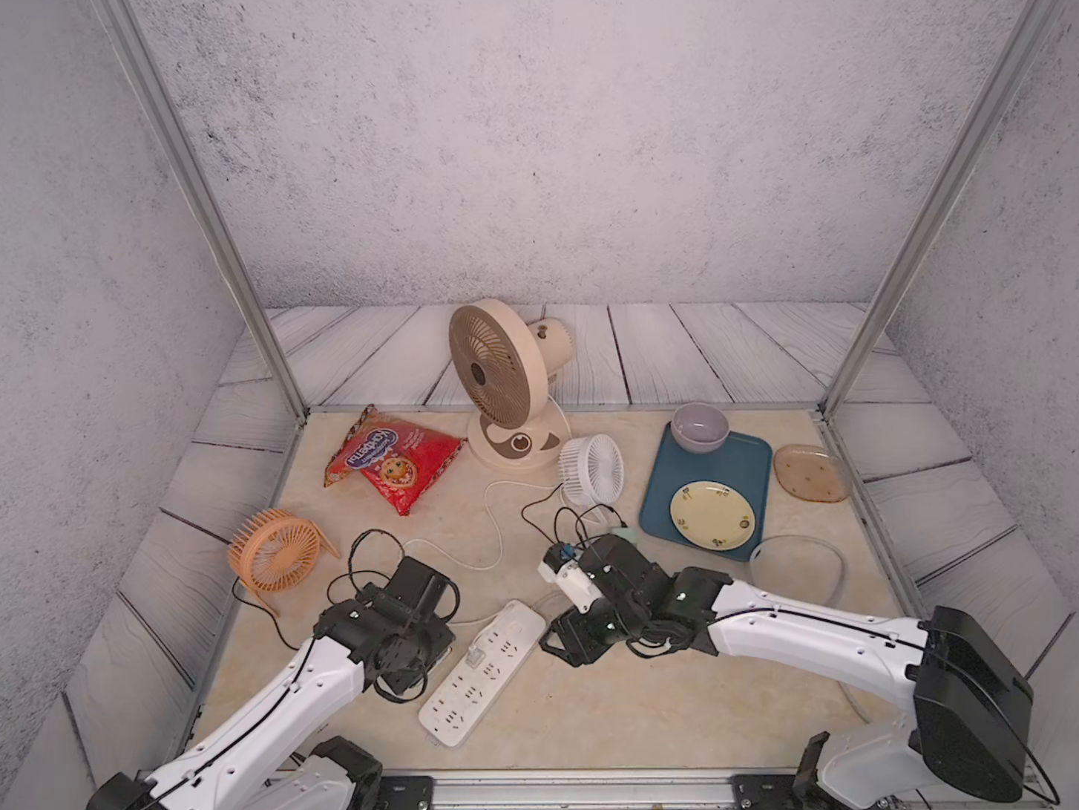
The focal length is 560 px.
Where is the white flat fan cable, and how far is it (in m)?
(493, 569), 0.981 m
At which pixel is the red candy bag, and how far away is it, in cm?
(402, 459), 106.3 cm
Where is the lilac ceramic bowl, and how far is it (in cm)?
(697, 429), 115.3 cm
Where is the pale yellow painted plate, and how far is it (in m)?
(709, 514), 1.032 m
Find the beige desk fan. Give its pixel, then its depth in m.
(506, 363), 0.926 m
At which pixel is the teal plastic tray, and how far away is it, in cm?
(742, 461), 114.0 cm
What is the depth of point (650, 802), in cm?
75.8
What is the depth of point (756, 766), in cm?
77.7
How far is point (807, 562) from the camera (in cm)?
98.8
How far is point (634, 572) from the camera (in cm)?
62.3
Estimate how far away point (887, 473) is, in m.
1.083
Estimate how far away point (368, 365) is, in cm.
119.2
